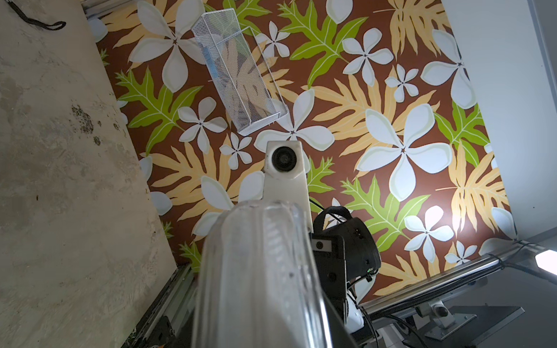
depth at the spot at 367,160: 70.8 cm
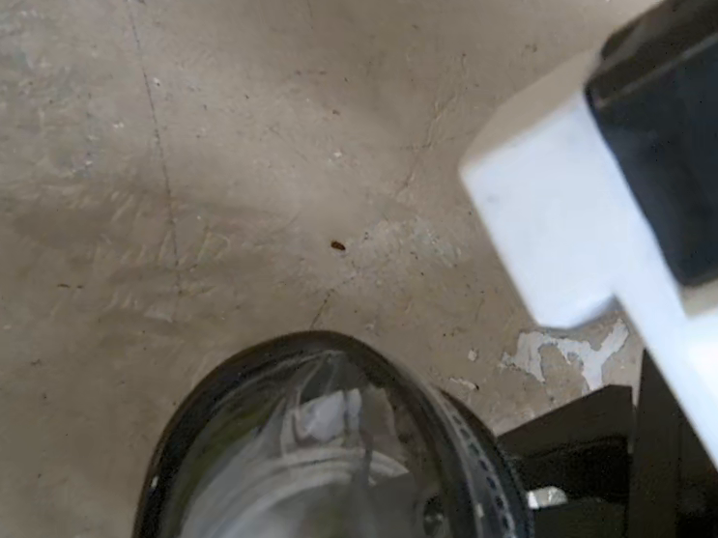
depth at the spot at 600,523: 11.3 cm
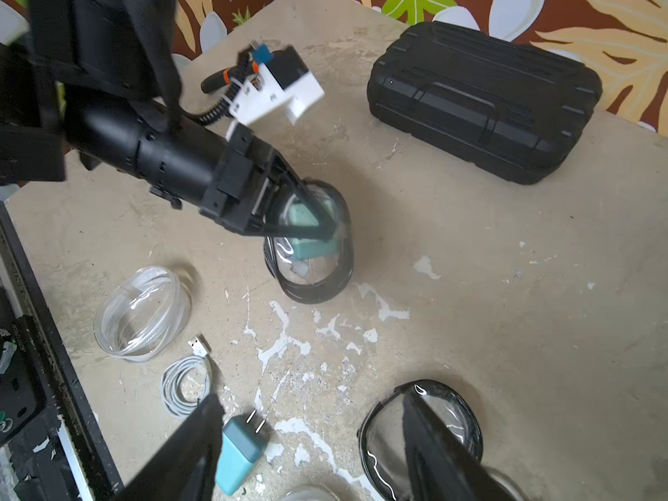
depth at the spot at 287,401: 29.0 cm
